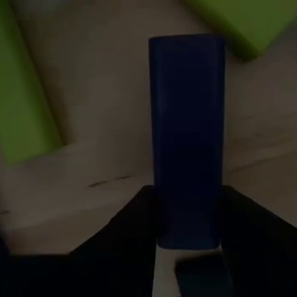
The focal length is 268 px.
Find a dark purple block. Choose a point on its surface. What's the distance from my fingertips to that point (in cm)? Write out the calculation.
Where the fingertips would meet: pixel (187, 197), depth ≈ 11.0 cm
Dark purple block: pixel (185, 131), depth ≈ 8.9 cm
Forward = object depth − fingertip depth = 8.9 − 11.0 = -2.1 cm
Right of the fingertips ≈ -0.3 cm
Down from the fingertips ≈ -2.5 cm
Straight-line distance = √(forward² + right² + down²) = √((-2.1)² + (-0.3)² + (-2.5)²) = 3.3 cm
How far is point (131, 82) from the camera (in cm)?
12.5
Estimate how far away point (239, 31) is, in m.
0.10
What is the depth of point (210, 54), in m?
0.08
